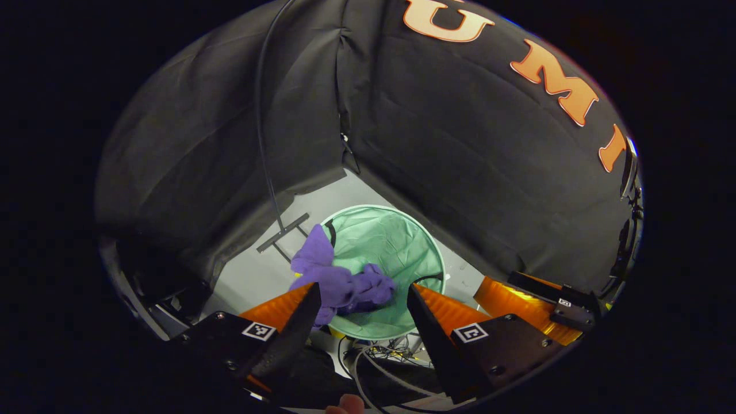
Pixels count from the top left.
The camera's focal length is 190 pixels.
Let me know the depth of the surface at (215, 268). 48.8 cm
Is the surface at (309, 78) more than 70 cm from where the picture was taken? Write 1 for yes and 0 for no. 0
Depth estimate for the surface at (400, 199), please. 81.1 cm
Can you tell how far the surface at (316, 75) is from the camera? 40.9 cm
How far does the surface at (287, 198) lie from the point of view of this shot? 71.8 cm
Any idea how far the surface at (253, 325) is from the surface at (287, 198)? 71.8 cm
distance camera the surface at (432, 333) 8.3 cm
